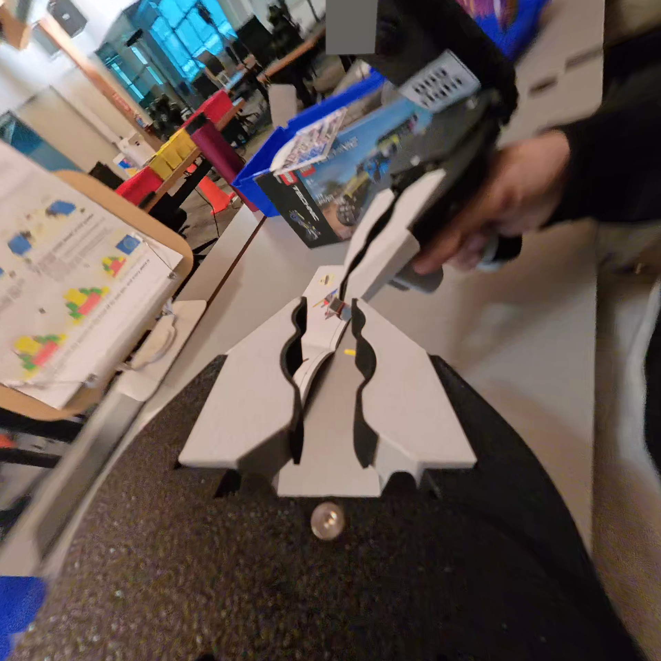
quick check: the lego box at [336, 186] or the stand at [71, 272] closer to cam?
The lego box.
Give me the direct distance from the lego box at [336, 186] to the stand at [71, 272]. In centimeters, please.
41.4 cm.
Camera distance of the point at [112, 301]? In centimeters, please.
43.3 cm.
Measure the point at [567, 114] to the point at [112, 301], straight line. In centimeters, please.
68.1 cm.
Depth reading at the point at [223, 292]? In centimeters, please.
57.1 cm.
Let me know the depth of the point at [167, 343]. In centimeters, please.
56.0 cm.
distance the point at [157, 246] and the point at [167, 343]
In centimeters, please.
19.4 cm.
